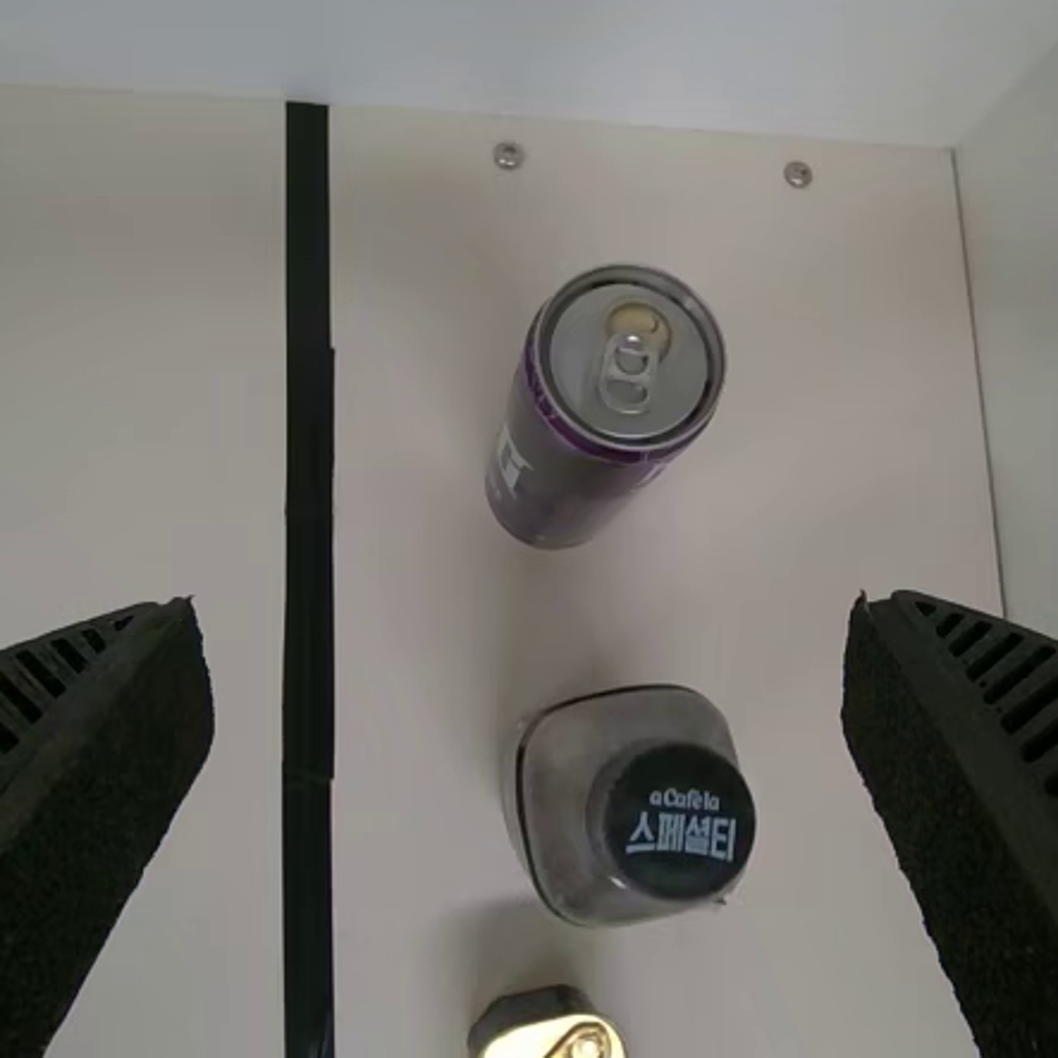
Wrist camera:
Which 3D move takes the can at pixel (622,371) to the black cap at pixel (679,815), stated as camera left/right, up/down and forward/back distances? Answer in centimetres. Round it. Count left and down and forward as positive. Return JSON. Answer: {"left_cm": -1, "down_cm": 11, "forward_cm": -3}
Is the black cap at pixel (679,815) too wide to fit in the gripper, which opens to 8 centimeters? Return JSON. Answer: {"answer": false}
